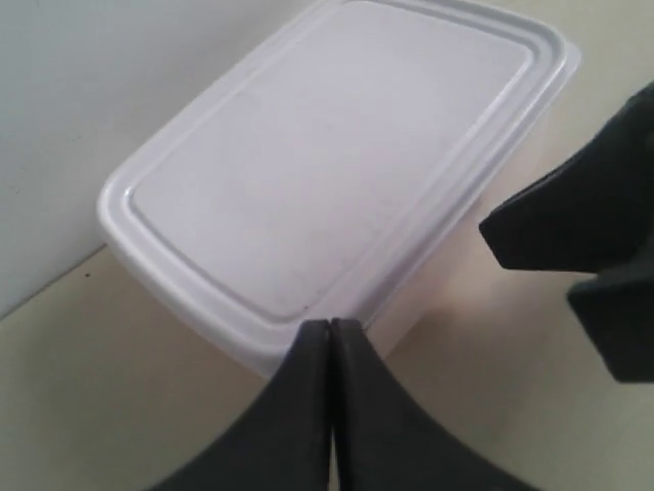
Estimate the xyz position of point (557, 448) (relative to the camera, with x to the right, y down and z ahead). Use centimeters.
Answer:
(8.2, 7.9, 17.8)

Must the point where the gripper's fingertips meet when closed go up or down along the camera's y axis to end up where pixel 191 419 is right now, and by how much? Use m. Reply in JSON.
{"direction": "down", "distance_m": 0.050}

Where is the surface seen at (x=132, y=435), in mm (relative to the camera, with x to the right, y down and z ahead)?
(-81, 89, 213)

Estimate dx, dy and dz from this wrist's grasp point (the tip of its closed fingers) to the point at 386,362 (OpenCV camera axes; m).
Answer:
(0.024, 0.026, 0.089)

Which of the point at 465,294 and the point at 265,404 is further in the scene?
the point at 465,294

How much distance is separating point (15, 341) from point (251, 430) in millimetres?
233

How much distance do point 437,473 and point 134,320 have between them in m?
0.213

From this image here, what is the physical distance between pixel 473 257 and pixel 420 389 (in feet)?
0.213

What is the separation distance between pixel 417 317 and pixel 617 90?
16.8 centimetres

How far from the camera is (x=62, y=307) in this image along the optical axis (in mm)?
259

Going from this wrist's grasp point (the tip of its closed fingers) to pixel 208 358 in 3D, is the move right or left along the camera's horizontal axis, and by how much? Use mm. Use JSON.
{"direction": "left", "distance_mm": 54}

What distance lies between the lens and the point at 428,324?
0.214 metres

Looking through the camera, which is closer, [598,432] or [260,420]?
[260,420]

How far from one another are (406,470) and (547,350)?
15.8cm

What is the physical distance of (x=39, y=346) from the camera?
0.814 feet

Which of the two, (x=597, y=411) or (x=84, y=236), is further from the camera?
(x=84, y=236)

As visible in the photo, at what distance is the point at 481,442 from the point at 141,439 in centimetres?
13.6

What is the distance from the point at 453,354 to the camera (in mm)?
205

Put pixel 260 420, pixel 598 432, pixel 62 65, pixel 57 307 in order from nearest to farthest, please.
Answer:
1. pixel 260 420
2. pixel 598 432
3. pixel 62 65
4. pixel 57 307

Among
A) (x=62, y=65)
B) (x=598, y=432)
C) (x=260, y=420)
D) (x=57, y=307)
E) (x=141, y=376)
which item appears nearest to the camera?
(x=260, y=420)

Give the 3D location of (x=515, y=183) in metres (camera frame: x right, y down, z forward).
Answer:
(0.093, -0.019, 0.247)

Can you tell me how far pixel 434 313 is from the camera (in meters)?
0.217

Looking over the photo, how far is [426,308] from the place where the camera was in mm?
219

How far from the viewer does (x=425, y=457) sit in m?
0.065

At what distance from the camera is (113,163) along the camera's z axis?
0.806 feet

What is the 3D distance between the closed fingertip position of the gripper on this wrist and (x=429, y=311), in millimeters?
107

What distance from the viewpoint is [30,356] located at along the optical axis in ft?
0.807
